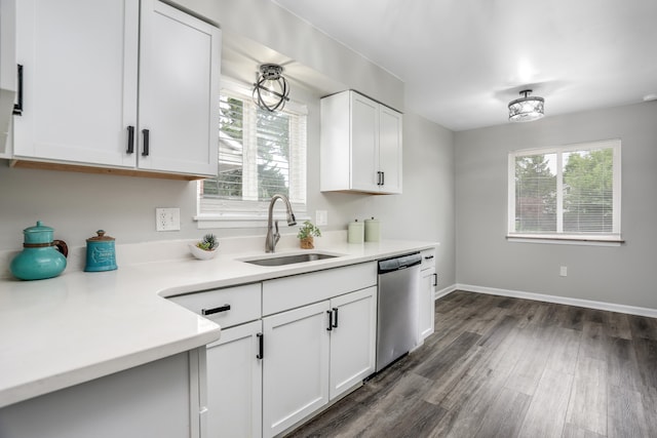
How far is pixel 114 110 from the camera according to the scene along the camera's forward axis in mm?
1306

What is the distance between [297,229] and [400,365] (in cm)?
130

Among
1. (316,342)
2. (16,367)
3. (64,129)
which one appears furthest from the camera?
(316,342)

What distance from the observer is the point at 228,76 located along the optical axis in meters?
2.04

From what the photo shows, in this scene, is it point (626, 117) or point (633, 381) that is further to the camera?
point (626, 117)

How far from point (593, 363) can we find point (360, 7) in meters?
3.06

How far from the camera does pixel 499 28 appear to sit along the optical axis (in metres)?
2.13

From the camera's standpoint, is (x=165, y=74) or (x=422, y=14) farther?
(x=422, y=14)

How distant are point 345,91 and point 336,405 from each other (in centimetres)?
217

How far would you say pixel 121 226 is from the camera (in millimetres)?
1581

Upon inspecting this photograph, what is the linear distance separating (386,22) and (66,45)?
5.65 ft

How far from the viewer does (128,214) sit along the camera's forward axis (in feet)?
5.27

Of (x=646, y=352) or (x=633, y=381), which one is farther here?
(x=646, y=352)

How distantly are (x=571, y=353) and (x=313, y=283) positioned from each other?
7.96 ft

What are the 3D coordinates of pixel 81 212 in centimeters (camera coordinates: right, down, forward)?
(-113, -3, 148)

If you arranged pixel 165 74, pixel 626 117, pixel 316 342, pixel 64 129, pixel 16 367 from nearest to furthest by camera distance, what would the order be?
pixel 16 367, pixel 64 129, pixel 165 74, pixel 316 342, pixel 626 117

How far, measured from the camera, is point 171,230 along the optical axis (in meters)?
1.76

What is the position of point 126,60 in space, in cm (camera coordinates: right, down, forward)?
(-83, -66, 133)

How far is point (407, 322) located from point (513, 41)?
2184 mm

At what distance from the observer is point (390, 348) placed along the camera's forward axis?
7.55ft

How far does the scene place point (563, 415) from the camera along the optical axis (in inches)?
72.6

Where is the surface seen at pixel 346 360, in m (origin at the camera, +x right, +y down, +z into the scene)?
(0.11, 0.85, 1.93)

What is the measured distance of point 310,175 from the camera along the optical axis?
2566 mm
